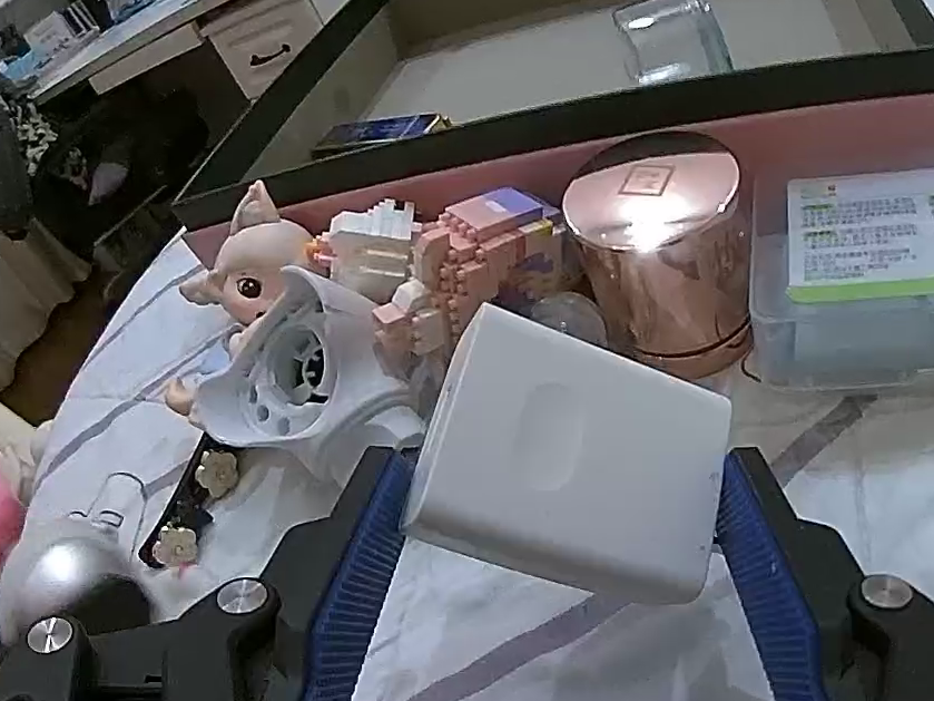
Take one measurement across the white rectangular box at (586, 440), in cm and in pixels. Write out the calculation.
Actual size: about 3.9 cm
Edge pixels: (542, 579), (615, 353)
Apparent size = sqrt((615 - 542)^2 + (579 - 353)^2) = 237 px
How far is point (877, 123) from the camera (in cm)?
16.6
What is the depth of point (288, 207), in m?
0.227
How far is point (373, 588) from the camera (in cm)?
9.0
